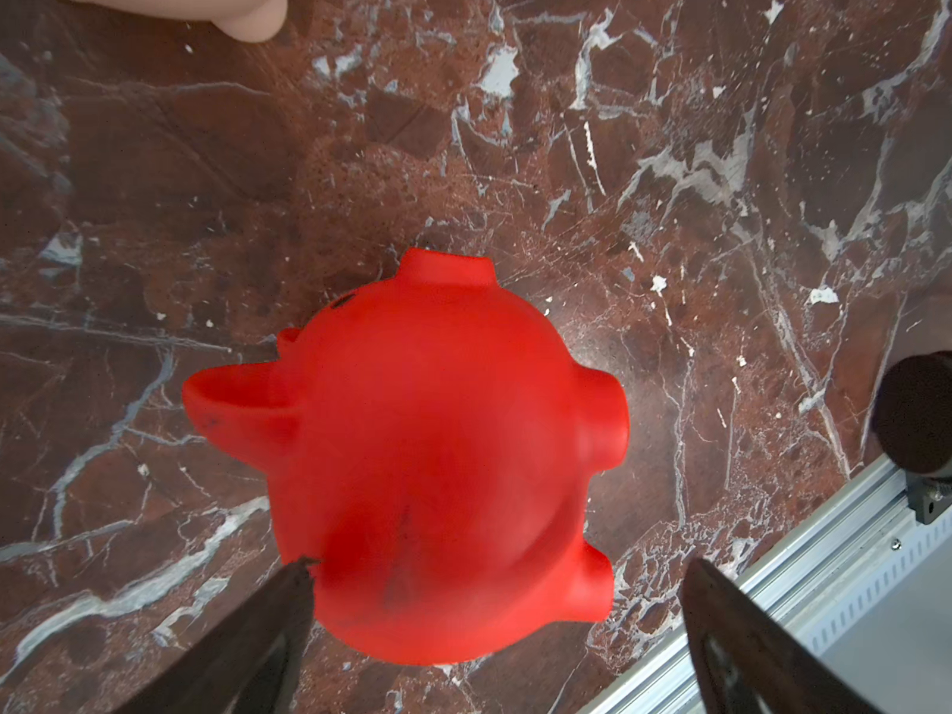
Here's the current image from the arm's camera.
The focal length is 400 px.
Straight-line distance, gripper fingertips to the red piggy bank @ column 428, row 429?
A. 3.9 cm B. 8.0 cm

A

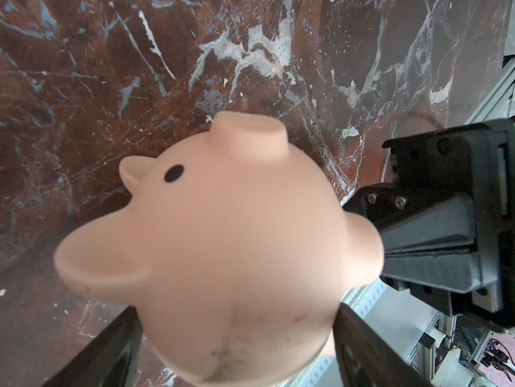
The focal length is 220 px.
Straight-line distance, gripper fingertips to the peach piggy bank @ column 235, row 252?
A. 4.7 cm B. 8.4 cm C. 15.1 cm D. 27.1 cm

A

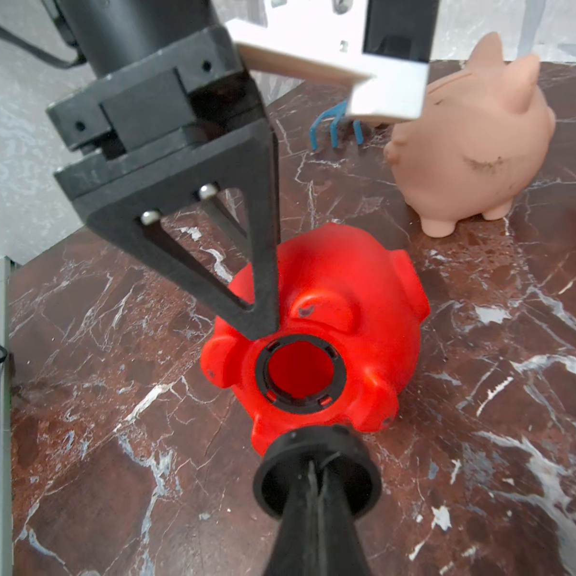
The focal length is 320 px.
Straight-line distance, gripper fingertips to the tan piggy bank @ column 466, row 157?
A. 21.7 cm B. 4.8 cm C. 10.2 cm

A

